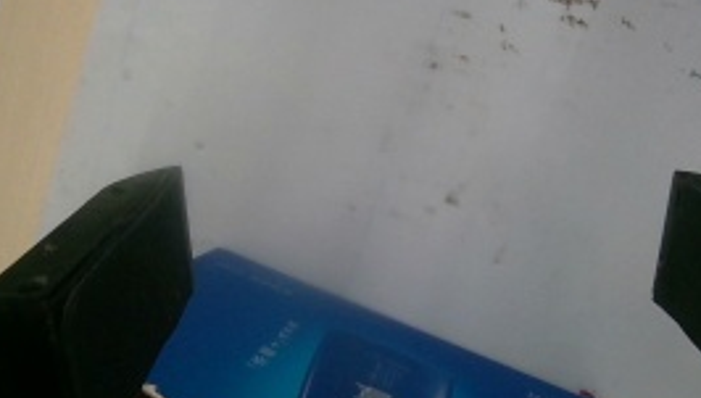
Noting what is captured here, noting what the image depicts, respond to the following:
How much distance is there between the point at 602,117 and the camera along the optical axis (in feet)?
0.98

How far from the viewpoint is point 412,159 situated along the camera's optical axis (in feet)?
1.07

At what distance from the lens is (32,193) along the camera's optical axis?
0.40 meters

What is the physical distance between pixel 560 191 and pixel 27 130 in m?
0.35

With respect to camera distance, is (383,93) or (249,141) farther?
(249,141)

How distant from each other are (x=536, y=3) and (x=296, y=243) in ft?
0.63

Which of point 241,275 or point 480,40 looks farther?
point 241,275

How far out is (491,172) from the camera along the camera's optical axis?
317 millimetres

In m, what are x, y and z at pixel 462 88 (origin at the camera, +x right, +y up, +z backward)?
(0.062, 0.062, -0.313)

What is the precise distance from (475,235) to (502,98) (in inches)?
3.08

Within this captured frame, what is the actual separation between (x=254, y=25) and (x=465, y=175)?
15.1 cm

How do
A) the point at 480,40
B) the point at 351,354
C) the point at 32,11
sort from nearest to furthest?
the point at 351,354
the point at 480,40
the point at 32,11

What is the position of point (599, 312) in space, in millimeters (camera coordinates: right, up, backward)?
(138, -62, -317)

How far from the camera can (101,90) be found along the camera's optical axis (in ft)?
1.18

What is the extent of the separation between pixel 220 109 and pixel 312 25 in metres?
0.08

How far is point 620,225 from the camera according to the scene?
30.7 cm

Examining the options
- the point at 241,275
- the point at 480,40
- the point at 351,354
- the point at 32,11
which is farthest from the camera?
the point at 32,11

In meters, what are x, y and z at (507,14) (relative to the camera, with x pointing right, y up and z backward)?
(0.085, 0.100, -0.302)

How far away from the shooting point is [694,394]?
0.31 m

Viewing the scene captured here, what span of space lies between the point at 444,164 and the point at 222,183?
0.14 meters

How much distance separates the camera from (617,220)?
0.31 m

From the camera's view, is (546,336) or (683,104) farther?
(546,336)

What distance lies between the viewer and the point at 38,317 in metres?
0.06
